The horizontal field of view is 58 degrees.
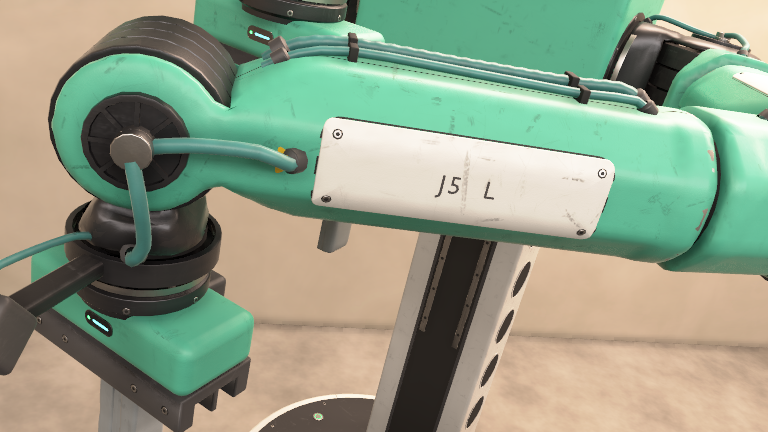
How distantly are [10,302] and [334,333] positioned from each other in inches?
77.42

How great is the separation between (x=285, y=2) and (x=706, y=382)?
2444 millimetres

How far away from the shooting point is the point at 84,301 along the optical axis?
1.040 ft

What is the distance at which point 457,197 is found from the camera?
294 millimetres

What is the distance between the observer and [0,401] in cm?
164.1

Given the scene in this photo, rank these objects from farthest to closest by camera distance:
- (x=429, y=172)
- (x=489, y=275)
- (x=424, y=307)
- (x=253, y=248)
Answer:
(x=253, y=248), (x=424, y=307), (x=489, y=275), (x=429, y=172)

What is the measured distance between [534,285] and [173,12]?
4.613 feet

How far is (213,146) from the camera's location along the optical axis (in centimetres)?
26.0

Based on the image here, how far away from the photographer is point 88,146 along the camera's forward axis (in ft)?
0.86

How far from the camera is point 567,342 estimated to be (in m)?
2.44

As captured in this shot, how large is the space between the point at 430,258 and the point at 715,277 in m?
1.74

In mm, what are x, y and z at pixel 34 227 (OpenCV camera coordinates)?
(-935, 31, 1842)

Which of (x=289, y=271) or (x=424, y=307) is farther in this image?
(x=289, y=271)

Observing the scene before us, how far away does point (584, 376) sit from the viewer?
2269mm

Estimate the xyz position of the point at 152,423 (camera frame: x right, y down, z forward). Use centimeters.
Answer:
(-12.4, 11.1, 36.9)

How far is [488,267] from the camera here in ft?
3.62

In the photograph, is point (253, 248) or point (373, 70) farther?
point (253, 248)

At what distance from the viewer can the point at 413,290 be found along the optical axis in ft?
3.92

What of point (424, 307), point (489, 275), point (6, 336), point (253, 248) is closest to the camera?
point (6, 336)

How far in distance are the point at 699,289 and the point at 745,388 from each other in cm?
37.0

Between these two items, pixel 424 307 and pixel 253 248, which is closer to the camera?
pixel 424 307

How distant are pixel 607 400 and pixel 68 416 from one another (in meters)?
1.56

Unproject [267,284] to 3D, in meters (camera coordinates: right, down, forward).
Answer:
(-0.352, 0.207, 2.083)
